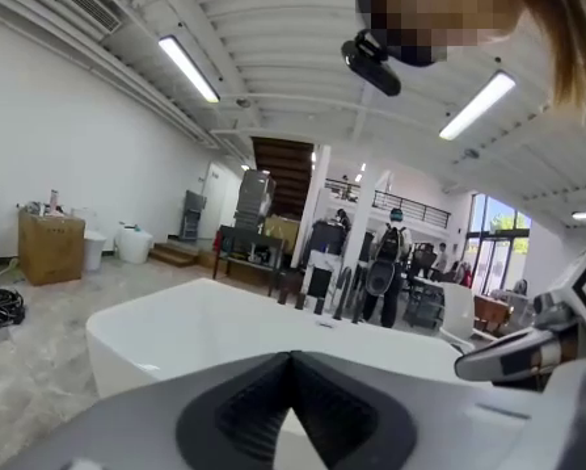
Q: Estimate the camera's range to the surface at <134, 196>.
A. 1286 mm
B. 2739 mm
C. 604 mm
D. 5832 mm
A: B
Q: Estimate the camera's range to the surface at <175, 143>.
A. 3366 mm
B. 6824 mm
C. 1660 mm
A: A
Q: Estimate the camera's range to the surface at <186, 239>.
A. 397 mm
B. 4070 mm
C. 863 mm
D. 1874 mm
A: B
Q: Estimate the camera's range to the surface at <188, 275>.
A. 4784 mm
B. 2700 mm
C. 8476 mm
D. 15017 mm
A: B
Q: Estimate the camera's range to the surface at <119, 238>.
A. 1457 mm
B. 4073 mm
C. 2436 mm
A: C
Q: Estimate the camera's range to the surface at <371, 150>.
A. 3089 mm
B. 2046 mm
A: A
